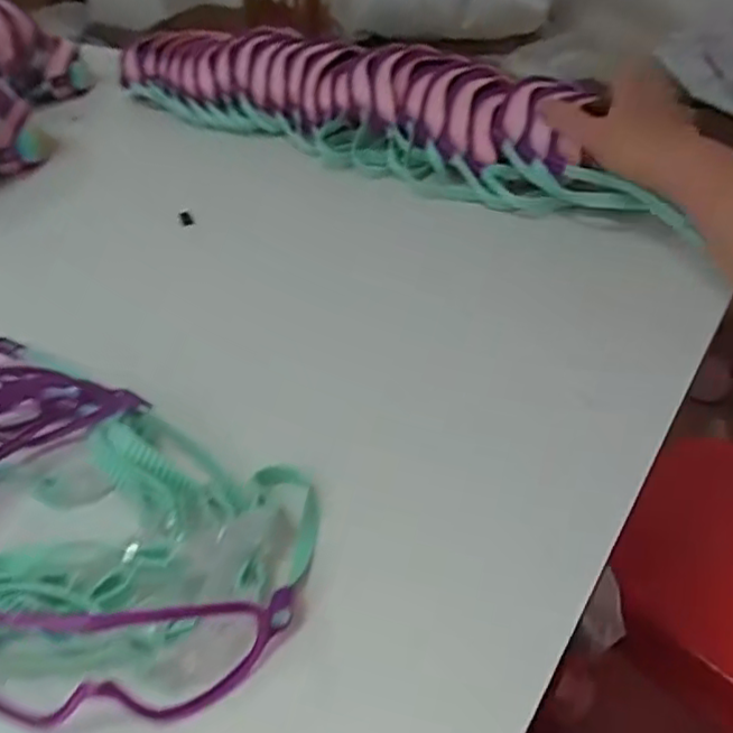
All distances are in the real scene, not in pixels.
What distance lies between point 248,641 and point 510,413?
0.568 meters

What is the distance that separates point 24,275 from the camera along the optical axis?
0.672 meters

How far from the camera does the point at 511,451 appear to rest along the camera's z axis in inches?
34.17

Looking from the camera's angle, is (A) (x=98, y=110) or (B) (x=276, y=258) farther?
(A) (x=98, y=110)

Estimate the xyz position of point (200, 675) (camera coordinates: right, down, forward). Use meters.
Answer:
(-0.074, 0.138, 0.317)

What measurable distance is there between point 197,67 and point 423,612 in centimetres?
72.9

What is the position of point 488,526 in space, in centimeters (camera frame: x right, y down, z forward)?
(15.5, 20.3, 90.3)

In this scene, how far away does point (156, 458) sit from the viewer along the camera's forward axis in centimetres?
38.2

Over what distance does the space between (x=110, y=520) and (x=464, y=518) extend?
23.01 inches

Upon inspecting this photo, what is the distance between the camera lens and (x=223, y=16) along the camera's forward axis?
7.688 ft

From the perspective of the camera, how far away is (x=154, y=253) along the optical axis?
0.692 metres

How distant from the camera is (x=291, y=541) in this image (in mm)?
379

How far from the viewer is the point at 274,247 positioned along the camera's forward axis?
71.9 centimetres

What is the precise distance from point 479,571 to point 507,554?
0.137 feet

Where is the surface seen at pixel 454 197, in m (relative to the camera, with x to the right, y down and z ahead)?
(0.083, -0.158, 0.667)

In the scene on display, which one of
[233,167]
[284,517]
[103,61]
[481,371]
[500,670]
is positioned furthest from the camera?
[103,61]

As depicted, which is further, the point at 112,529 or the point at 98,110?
the point at 98,110

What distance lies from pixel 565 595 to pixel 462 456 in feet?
0.745

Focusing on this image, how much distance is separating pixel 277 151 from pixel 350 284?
0.154m

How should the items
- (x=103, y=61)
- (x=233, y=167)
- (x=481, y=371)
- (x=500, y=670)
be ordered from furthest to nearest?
1. (x=103, y=61)
2. (x=500, y=670)
3. (x=481, y=371)
4. (x=233, y=167)

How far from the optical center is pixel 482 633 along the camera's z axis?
908mm

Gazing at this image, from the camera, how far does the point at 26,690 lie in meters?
0.321
